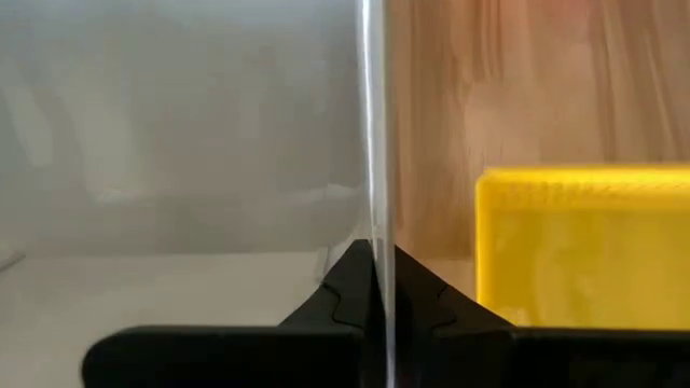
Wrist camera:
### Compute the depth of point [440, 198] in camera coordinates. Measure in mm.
around 228 millimeters

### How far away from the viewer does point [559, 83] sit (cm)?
around 21.8 centimeters

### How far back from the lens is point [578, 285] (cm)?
around 20.3 centimeters

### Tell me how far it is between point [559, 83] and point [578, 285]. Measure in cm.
around 12.4 centimeters

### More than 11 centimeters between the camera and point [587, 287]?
yes

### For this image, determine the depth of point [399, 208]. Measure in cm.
around 23.4 centimeters

